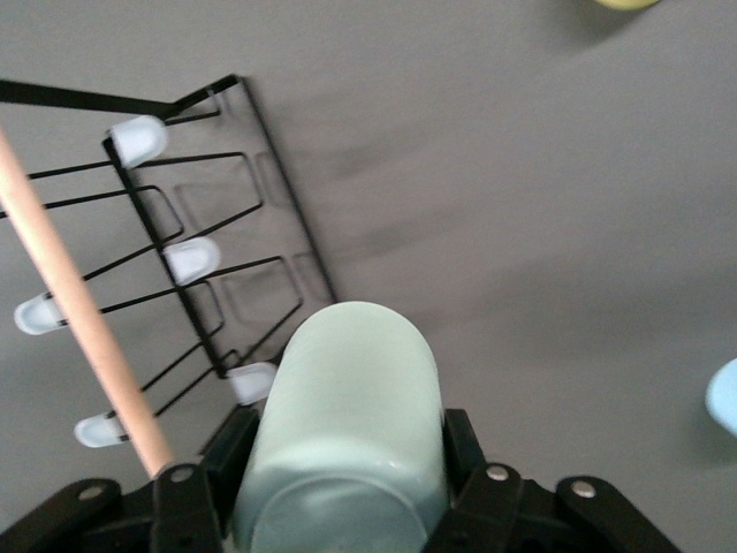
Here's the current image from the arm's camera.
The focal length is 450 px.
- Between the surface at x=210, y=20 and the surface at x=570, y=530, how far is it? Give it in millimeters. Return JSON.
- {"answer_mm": 383}
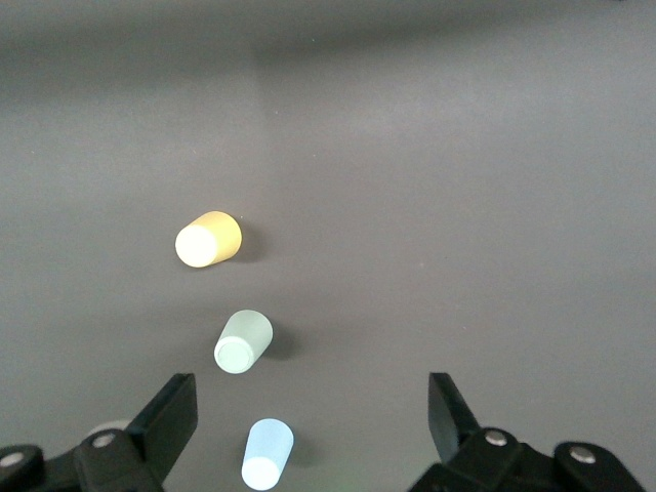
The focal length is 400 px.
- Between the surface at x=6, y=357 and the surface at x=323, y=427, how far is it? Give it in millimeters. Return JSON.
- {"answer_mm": 545}
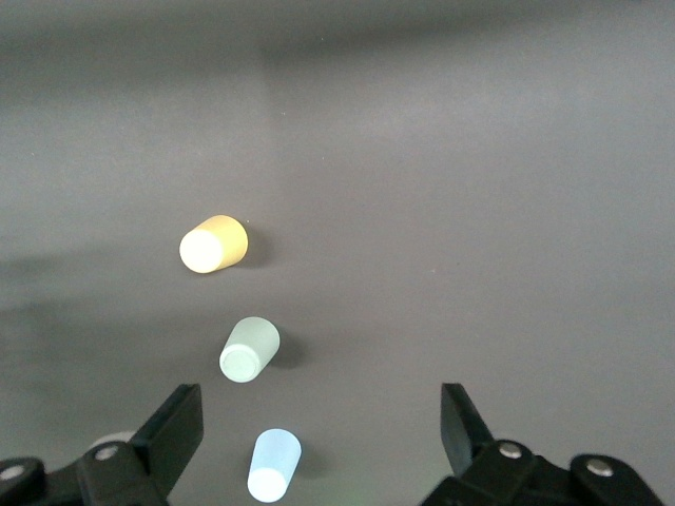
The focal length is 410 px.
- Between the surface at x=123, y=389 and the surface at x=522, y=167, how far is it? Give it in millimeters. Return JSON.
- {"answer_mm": 703}
